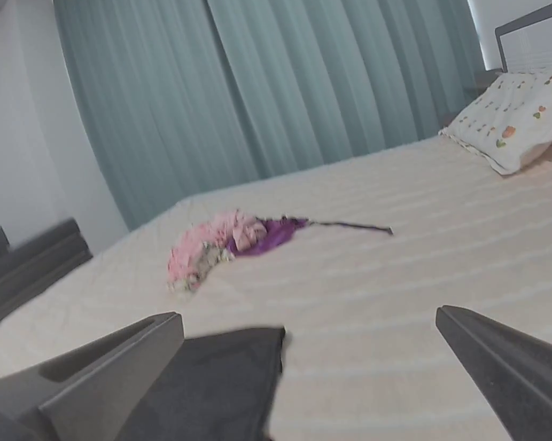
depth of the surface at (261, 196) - 1.31 m
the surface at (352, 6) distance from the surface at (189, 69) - 1.19 m
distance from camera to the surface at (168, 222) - 1.42 m
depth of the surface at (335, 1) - 1.29 m
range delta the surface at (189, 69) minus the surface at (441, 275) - 1.35 m
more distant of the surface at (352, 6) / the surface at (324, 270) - The surface at (352, 6)
